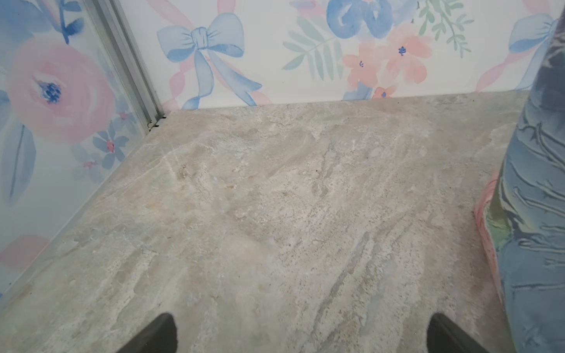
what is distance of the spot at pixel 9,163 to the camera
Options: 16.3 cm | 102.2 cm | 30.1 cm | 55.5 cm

30.1 cm

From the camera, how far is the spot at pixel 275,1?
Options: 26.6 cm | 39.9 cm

39.9 cm

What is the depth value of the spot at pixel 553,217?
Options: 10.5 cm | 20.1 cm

10.5 cm

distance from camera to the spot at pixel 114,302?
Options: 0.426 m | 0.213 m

0.213 m

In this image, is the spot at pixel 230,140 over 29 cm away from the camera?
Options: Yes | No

Yes

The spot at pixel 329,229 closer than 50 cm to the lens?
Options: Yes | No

Yes

